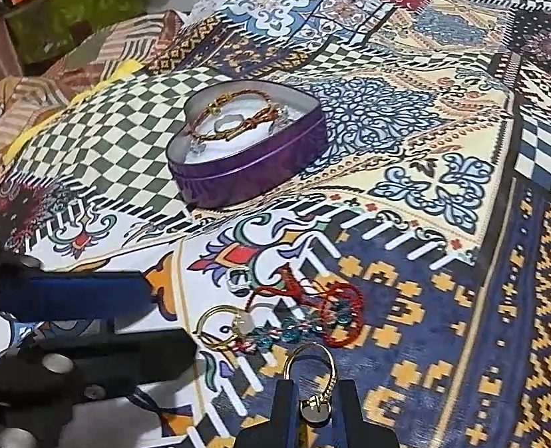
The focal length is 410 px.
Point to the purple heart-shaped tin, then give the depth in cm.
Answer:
(248, 146), 22.8 cm

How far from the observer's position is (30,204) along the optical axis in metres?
0.28

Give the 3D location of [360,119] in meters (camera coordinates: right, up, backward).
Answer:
(0.057, 0.074, -0.277)

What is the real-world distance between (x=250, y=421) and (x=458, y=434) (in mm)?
64

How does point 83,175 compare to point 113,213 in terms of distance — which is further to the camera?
point 83,175

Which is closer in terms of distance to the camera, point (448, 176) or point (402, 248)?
point (402, 248)

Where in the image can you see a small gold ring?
(315,379)

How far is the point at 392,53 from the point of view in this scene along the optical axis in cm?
46.2

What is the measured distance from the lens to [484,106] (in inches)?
9.63

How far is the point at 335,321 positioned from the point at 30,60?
1886 mm

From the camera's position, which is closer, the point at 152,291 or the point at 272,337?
the point at 272,337

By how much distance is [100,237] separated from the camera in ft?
0.81

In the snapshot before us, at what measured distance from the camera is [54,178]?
306mm

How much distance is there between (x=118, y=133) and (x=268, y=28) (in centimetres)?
27.8

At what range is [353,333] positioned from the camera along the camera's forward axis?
5.30 inches

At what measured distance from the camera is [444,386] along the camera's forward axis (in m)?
0.11

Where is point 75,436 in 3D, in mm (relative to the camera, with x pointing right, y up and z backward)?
(-67, -66, -110)

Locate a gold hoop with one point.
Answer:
(219, 323)

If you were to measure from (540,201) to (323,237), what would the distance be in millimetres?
120

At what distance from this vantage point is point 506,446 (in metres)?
0.10

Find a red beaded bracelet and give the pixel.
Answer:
[321,306]
